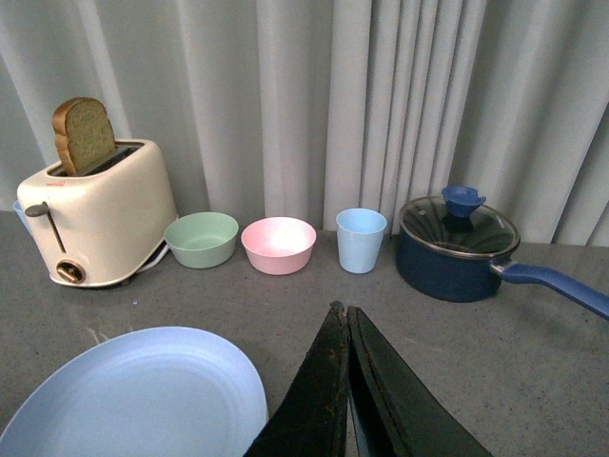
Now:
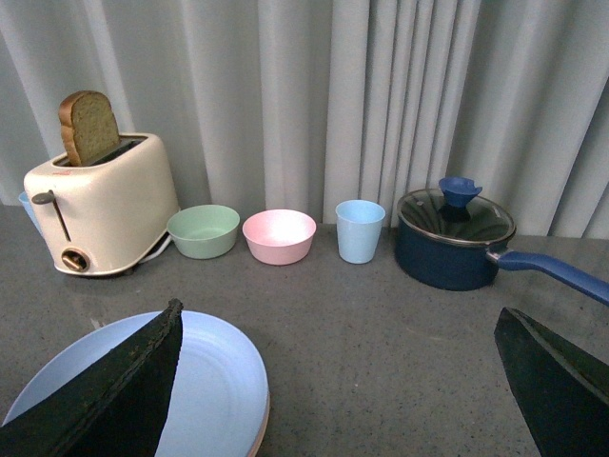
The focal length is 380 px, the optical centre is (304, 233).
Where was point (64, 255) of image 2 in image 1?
[59, 267]
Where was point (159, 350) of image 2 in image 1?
on the gripper
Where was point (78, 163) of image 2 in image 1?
[73, 172]
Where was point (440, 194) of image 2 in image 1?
[442, 202]
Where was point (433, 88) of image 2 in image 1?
[436, 94]
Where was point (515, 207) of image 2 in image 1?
[519, 213]
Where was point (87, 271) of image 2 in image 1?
[82, 283]
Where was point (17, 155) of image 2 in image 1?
[12, 160]
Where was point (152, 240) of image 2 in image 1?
[149, 249]
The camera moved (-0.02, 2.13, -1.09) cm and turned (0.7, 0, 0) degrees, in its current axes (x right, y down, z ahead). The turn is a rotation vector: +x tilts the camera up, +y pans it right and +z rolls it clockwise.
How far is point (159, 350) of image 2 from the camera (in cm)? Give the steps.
Same point in image 1: it moves with the camera, so can't triangulate
Estimated depth ≈ 8.4 cm
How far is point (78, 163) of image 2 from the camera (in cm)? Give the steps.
Same point in image 1: (73, 172)
Lens distortion: small
Without the rotation = (73, 172) rotated by (-0.7, 0, 0) degrees = (73, 177)
Parallax in y = 177 - 163 = 14 px
Pixels from centre = 177 - 233 = -56 px
Depth = (focal length * move down - pixels from centre * move ahead) / parallax = (380 * 2.13 - (-56) * (-1.09)) / 14 = (809.4 - 61.04) / 14 = 748.36 / 14 = 53.5 cm
